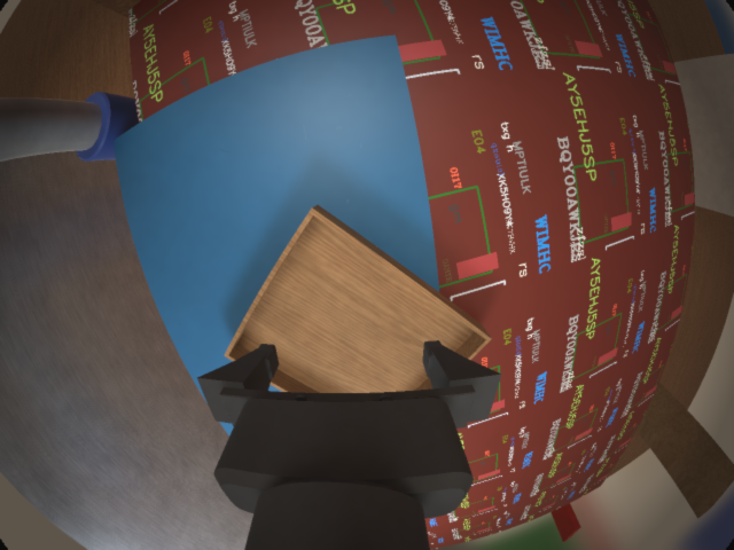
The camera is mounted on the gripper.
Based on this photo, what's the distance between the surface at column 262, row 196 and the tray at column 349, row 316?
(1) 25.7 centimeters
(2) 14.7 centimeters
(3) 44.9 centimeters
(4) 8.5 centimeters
(2)

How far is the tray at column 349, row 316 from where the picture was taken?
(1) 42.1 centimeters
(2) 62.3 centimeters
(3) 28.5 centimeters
(3)

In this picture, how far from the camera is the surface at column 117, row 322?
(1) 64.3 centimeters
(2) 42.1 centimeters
(2)

